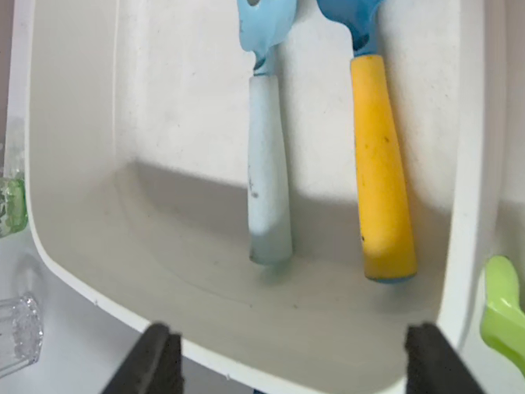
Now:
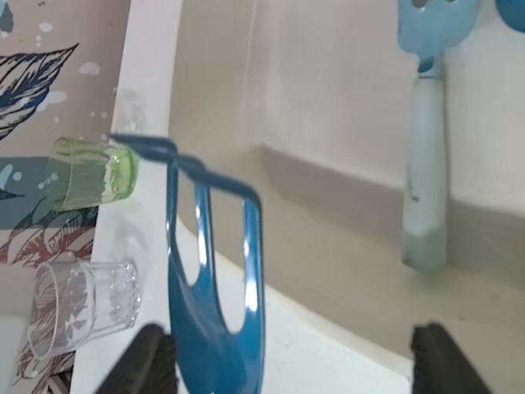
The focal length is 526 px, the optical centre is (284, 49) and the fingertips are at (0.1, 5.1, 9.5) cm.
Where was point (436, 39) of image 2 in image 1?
[268, 35]
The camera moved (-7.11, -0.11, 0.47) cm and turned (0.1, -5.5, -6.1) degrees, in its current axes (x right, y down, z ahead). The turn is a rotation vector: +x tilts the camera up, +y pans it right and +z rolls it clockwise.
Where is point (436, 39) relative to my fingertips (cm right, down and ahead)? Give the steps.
In image 1: (268, 35)
Lens distortion: small
With the camera's turn undone = (268, 35) rotated by (-0.1, 5.5, 6.1) degrees = (320, 37)
Disparity in x = 320 - 436 = -116 px
Pixels from centre = 320 - 284 = 36 px
Depth = (focal length * move right - pixels from centre * move ahead) / disparity = (526 * (-7.11) - 36 * 0.47) / (-116) = (-3739.86 - 16.92) / (-116) = -3756.78 / (-116) = 32.4 cm
Right of the camera = (x - centre x) * depth / focal length = (436 - 284) * 32.4 / 526 = 9.4 cm
Down from the camera = (y - centre y) * depth / focal length = (39 - 49) * 32.4 / 526 = -0.6 cm
Offset = (right, down, depth) - fingertips = (9.4, -0.6, 32.4) - (0.1, 5.1, 9.5) = (9.3, -5.7, 22.9) cm
If I closed now, would that point be between the fingertips? no
